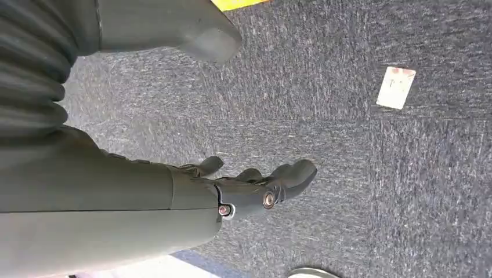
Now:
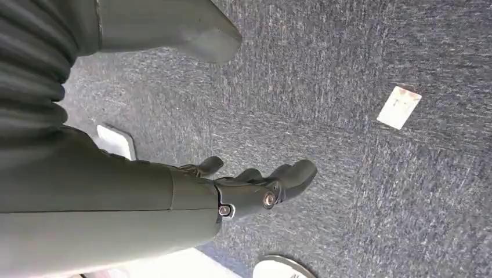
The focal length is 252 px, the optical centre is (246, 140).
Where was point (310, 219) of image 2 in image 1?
[330, 221]
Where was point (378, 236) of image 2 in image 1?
[405, 225]
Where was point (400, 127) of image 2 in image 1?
[401, 107]
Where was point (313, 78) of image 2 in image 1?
[305, 76]
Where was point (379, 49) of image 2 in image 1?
[363, 34]
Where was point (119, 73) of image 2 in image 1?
[118, 111]
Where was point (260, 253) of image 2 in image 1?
[286, 268]
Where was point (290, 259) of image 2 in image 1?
[319, 269]
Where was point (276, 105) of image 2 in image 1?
[274, 110]
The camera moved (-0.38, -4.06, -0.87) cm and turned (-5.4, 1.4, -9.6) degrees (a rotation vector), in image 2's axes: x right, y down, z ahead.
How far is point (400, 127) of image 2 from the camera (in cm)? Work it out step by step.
Same point in image 1: (401, 107)
Lens distortion: small
Corrected for the turn = (401, 107) rotated by (5.4, -1.4, 9.6) degrees = (400, 109)
Shift in y = 109 - 127 = -18 px
Pixels from centre = 109 - 140 = -31 px
Depth = (focal length × move down - pixels from centre × move ahead) / shift = (252 × (-4.06) - (-31) × (-0.87)) / (-18) = (-1023.12 - 26.97) / (-18) = -1050.09 / (-18) = 58.3 cm
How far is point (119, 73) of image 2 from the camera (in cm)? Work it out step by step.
Same point in image 1: (118, 111)
Lens distortion: small
Corrected for the turn = (118, 111) rotated by (5.4, -1.4, 9.6) degrees = (116, 64)
Shift in y = 64 - 73 = -9 px, too small to triangulate
Depth by eye ≈ 118.7 cm
